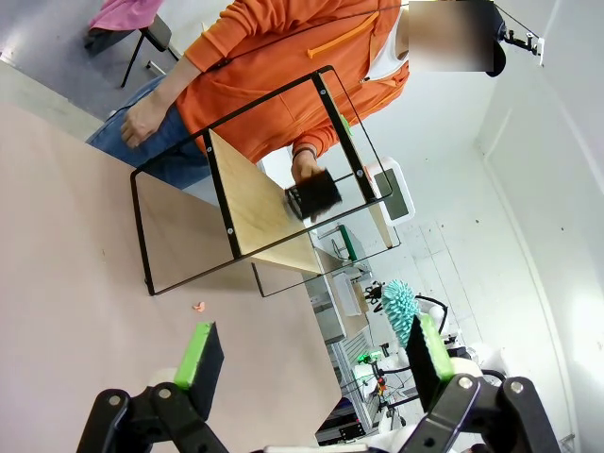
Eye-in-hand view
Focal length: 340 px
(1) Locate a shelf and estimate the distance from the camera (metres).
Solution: 260,203, 0.6 m
